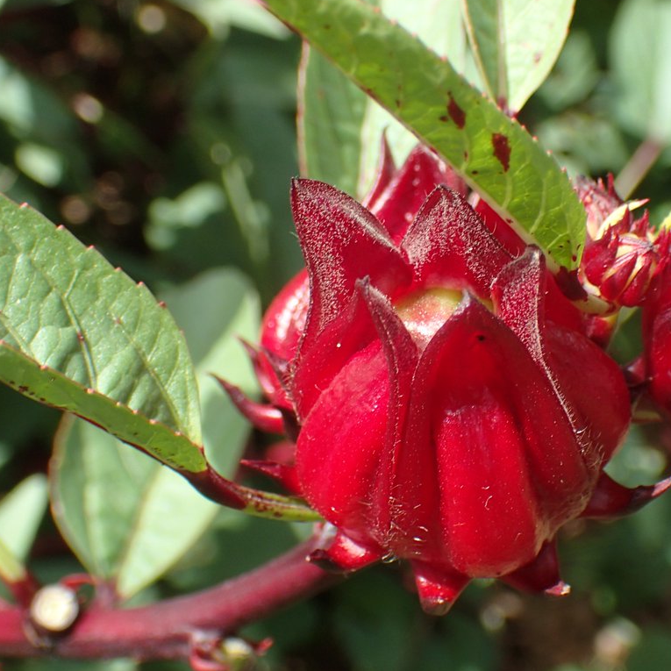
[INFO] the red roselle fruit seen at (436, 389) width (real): 3.3 centimetres
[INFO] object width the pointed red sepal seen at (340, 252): 1.2 centimetres
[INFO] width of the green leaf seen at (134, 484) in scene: 2.6 centimetres
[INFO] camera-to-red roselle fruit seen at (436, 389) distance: 14.9 centimetres
